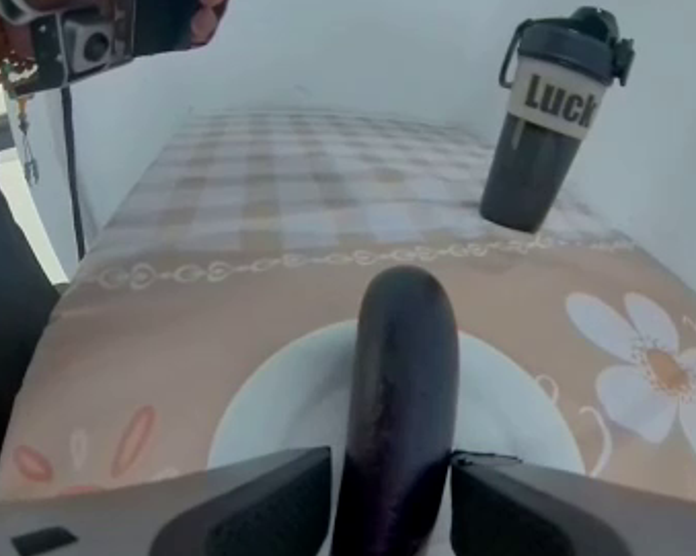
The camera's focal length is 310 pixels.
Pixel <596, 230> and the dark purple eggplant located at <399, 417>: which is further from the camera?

pixel <596, 230>

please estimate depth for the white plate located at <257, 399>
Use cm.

13.1 cm

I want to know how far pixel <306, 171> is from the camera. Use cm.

37.0 cm

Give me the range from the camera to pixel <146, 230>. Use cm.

24.7 cm

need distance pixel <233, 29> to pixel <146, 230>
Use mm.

571 mm

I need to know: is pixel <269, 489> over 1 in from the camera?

yes

